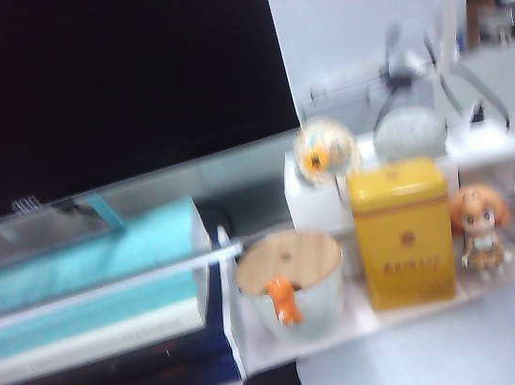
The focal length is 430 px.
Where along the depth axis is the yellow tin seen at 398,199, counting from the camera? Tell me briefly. Its depth is about 0.381 m.
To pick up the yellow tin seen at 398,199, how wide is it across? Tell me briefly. Probably around 0.083 m.
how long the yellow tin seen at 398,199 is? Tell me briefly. 0.139 m.
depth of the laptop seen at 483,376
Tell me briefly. The depth is 0.333 m.
